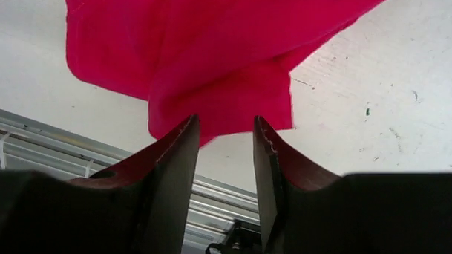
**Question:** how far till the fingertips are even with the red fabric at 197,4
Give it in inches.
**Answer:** approximately 3.5 in

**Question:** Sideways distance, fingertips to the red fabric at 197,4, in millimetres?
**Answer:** left: 22 mm

